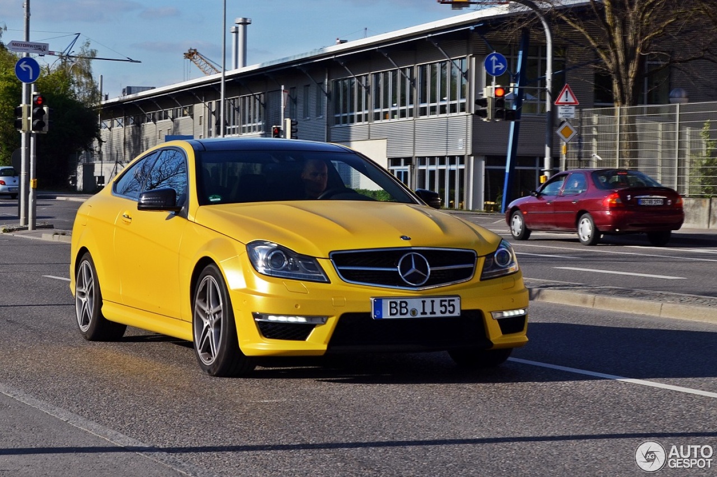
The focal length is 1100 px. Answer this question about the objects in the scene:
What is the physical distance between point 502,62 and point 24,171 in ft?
52.3

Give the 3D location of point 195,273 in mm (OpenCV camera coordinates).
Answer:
(-1024, 222, 6949)

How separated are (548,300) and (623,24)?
75.7ft

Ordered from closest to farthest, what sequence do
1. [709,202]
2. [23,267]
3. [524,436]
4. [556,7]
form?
[524,436]
[23,267]
[709,202]
[556,7]

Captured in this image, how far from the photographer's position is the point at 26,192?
27797mm

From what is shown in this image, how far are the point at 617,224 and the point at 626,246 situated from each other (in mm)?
897

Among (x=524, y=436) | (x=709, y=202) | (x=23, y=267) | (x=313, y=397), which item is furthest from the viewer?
(x=709, y=202)

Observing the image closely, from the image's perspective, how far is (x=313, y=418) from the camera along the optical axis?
5633 mm

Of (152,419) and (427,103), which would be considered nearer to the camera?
(152,419)

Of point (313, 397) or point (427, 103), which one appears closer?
point (313, 397)

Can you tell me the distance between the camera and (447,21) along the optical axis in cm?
4531

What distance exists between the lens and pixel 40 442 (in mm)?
5133

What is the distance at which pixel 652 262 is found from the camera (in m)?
17.8

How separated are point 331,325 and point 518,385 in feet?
3.97

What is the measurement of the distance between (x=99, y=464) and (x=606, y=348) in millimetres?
4588

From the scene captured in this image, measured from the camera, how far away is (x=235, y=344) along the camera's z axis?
6590 millimetres

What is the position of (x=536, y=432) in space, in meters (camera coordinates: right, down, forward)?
(0.85, 0.92, 5.26)

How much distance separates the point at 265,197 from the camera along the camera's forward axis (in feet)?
24.3

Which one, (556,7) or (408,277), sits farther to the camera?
(556,7)

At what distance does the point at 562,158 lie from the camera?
102 feet

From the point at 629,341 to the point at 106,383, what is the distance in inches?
164

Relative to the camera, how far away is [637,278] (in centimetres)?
1463

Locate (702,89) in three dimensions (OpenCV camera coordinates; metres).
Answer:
(15.53, -6.73, 49.91)
